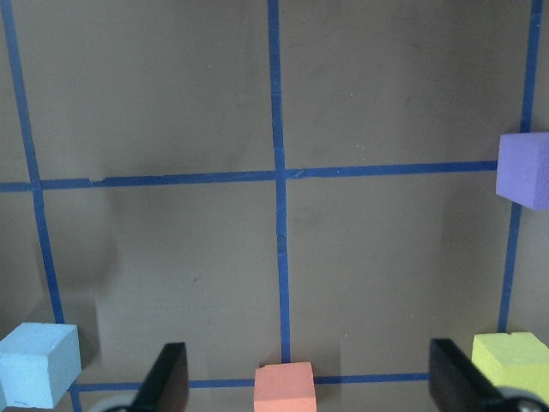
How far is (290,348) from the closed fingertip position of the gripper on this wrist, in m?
0.299

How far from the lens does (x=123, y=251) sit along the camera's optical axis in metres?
0.415

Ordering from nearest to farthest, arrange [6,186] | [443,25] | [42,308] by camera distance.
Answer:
[443,25] → [6,186] → [42,308]

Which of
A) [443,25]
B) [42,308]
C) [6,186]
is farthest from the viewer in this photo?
[42,308]

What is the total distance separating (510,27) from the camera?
1.177 feet

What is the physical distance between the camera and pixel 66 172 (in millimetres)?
395

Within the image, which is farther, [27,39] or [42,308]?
[42,308]

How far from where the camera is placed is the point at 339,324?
0.434m

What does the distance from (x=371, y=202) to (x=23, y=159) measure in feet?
1.137

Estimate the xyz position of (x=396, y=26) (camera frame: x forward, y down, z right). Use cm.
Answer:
(36.0, -16.2, 10.9)

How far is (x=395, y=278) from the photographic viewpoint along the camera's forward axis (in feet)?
1.378

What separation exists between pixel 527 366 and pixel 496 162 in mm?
198

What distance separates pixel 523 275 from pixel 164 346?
393 mm

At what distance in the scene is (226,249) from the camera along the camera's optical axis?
1.356 feet

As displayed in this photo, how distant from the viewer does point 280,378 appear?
16.54 inches

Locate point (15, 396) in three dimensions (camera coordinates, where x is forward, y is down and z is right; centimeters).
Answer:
(38.7, 18.6, -25.6)

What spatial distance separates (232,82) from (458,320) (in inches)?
13.49

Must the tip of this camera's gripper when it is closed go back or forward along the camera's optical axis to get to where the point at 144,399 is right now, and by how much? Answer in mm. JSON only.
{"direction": "back", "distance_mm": 50}

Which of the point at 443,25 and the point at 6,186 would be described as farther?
the point at 6,186

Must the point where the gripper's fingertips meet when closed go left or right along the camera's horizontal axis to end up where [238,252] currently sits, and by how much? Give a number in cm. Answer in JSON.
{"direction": "left", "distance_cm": 5.1}

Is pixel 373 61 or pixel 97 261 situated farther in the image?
pixel 97 261

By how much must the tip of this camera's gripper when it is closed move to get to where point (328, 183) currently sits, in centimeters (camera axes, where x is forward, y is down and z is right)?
(23.5, -8.0, 4.0)

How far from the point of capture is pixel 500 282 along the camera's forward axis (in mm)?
420

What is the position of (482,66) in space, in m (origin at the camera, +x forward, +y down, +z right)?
(0.367, -0.129, 0.190)

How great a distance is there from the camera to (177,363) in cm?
13.1

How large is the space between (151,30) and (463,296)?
0.409 meters

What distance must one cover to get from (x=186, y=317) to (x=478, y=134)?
1.151 feet
